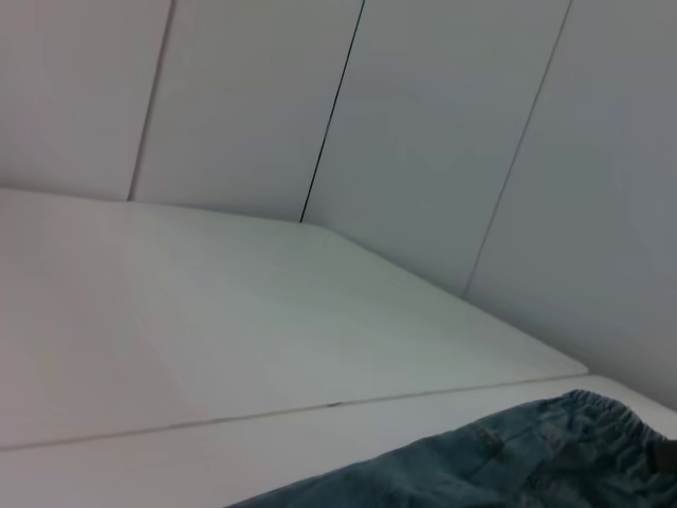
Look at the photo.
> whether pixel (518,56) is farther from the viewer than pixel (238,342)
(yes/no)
yes
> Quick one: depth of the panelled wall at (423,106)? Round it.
The camera is 112 cm from the panelled wall at (423,106).
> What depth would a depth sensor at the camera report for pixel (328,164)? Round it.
Close to 127 cm.
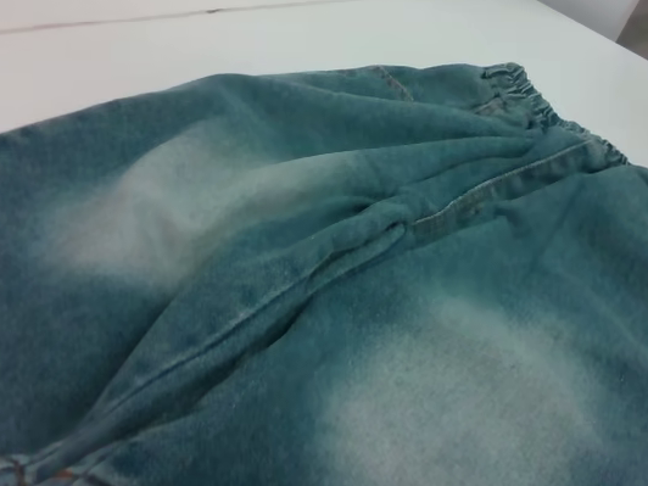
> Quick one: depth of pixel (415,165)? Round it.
The camera is 41 cm from pixel (415,165).
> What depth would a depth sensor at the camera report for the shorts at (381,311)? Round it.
Close to 31 cm.
